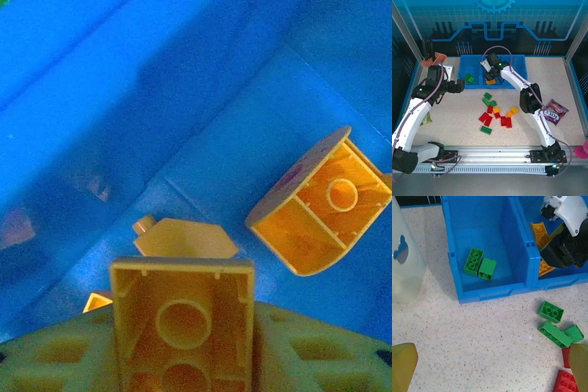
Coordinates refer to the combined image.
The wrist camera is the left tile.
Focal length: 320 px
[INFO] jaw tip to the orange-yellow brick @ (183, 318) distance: 0.5 inches
